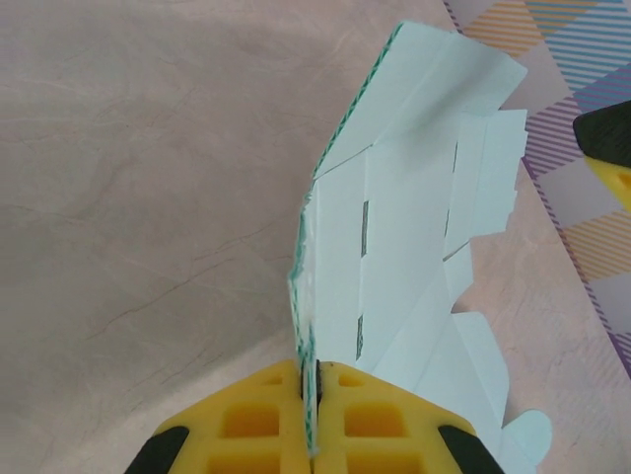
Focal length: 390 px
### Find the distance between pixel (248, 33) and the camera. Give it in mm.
approx. 264 millimetres

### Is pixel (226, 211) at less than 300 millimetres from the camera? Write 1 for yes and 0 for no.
1

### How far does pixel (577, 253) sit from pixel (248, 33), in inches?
approx. 22.6 inches

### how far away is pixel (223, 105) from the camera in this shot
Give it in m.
approx. 0.228 metres

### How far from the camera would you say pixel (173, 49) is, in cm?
approx. 21.8 centimetres

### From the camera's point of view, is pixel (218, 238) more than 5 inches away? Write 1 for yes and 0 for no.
1

